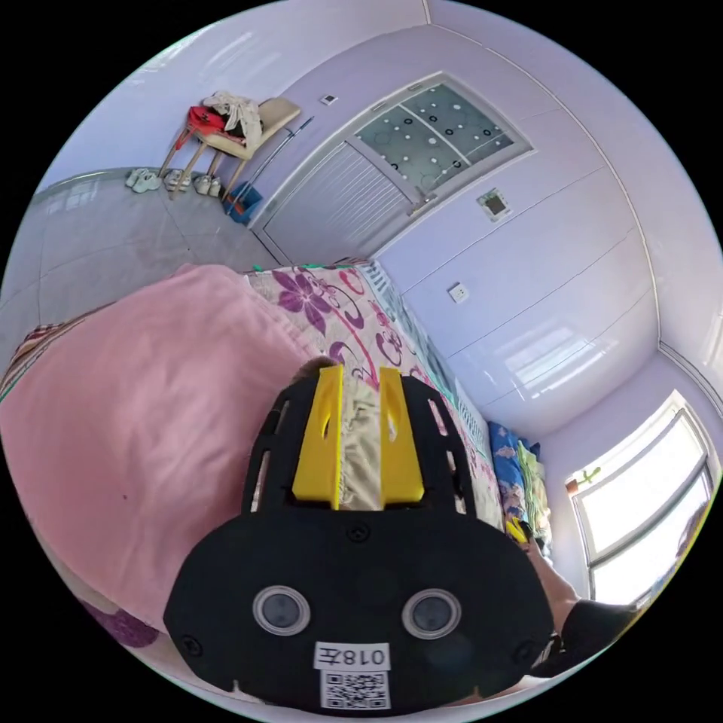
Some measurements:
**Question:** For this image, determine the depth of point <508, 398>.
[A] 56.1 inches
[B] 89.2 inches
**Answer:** A

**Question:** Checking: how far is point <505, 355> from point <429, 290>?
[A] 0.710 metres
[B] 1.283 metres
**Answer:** A

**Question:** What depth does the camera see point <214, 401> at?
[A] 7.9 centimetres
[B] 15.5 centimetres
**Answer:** B

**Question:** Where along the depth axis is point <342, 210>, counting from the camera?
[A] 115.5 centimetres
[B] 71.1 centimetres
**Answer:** A

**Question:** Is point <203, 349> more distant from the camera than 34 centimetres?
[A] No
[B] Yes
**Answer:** A

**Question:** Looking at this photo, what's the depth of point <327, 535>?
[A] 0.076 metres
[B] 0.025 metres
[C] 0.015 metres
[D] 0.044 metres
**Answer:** D

